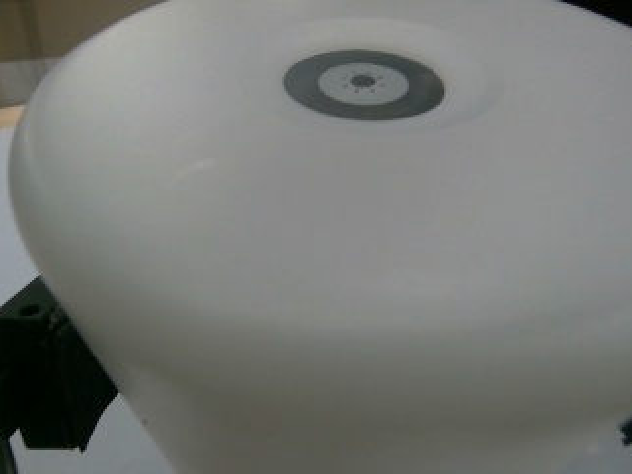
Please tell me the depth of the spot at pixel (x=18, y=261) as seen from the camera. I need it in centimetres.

21.0 centimetres

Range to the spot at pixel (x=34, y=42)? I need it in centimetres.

124.8 centimetres

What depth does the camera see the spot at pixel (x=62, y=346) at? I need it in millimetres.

73 millimetres

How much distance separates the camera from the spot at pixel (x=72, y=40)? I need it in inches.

51.2 inches

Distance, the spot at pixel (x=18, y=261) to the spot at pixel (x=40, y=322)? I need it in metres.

0.175 metres

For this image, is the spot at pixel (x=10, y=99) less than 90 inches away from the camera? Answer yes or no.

yes

